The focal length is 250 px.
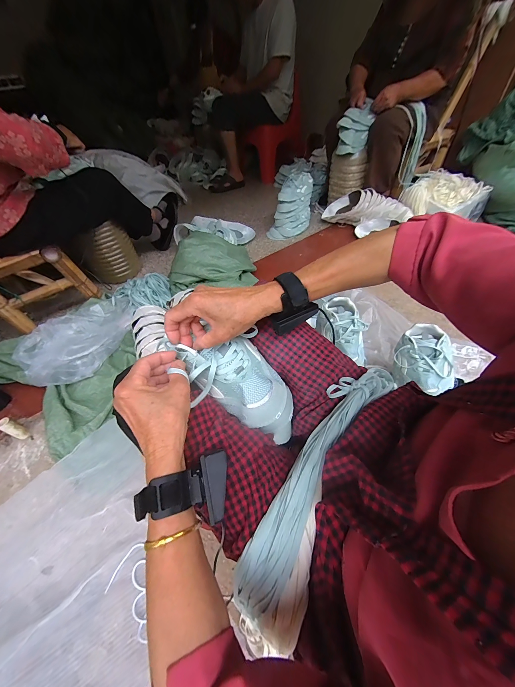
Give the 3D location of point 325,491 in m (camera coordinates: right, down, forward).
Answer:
(0.076, 0.165, 0.281)

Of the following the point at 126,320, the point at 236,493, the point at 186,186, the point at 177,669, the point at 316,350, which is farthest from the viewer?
the point at 186,186

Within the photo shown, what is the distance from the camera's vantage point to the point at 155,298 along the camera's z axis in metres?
0.981

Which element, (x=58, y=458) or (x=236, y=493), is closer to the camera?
(x=236, y=493)

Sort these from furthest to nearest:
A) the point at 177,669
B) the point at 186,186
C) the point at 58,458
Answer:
the point at 186,186
the point at 58,458
the point at 177,669

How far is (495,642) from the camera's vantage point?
0.118 m

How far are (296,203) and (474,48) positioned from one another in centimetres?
97.9

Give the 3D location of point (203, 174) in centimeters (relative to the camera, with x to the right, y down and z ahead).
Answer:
(-40.9, -128.6, 192.2)

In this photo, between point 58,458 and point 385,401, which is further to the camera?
point 58,458

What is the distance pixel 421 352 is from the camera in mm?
679

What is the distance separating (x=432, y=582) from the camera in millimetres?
152

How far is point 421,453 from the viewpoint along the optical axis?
0.239 metres

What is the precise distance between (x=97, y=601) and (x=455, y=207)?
1863 millimetres

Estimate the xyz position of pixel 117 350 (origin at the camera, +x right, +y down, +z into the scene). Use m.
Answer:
(-0.486, 0.024, 0.878)

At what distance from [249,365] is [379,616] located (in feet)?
0.916

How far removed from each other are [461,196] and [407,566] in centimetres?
159.6

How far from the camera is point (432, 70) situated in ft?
3.280

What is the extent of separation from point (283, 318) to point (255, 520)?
256 millimetres

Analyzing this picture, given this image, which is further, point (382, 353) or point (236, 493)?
point (382, 353)

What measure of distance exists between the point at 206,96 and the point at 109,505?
83.17 inches

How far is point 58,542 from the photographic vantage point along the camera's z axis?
61.0cm

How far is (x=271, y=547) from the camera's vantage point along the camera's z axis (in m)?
0.286

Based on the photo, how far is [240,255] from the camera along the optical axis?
104.4 centimetres
